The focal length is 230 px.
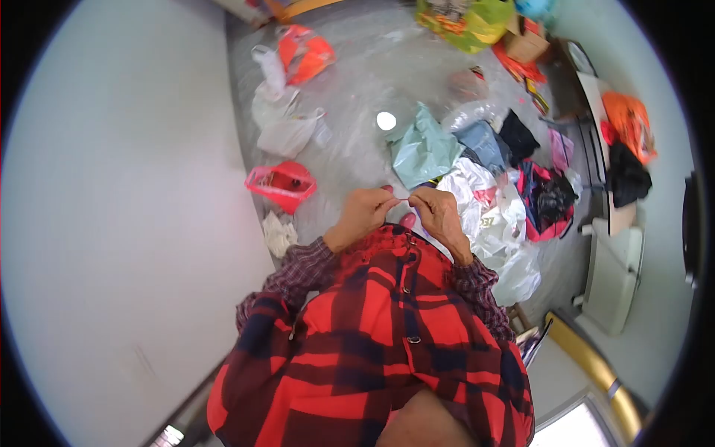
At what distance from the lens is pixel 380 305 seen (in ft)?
0.87

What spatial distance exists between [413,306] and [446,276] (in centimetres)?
13.9

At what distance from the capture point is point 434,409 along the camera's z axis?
14.8 cm

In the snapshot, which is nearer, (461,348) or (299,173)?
(461,348)

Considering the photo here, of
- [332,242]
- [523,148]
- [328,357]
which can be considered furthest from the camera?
[523,148]

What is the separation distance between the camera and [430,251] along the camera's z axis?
447 millimetres

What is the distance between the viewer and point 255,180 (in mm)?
1004

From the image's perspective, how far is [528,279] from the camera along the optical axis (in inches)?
36.86

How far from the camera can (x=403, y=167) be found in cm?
106.6

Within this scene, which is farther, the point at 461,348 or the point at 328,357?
the point at 461,348

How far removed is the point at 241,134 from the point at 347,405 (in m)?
1.52

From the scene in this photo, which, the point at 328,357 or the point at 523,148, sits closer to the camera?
the point at 328,357

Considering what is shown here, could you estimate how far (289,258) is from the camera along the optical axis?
0.40 metres

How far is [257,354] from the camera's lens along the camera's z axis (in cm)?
19.4

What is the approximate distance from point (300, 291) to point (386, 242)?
182 millimetres

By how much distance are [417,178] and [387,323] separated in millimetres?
952

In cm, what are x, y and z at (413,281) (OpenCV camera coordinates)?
(10.6, 8.6, 36.2)

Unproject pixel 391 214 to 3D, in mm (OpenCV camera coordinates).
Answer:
(250, -88, 1329)

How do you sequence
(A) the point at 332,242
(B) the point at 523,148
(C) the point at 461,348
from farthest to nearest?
(B) the point at 523,148
(A) the point at 332,242
(C) the point at 461,348

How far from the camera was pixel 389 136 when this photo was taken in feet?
3.58

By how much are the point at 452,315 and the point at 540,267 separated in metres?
1.33

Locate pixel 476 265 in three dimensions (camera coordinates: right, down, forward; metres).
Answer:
(0.213, 0.060, 0.340)

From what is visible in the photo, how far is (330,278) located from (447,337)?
0.21m
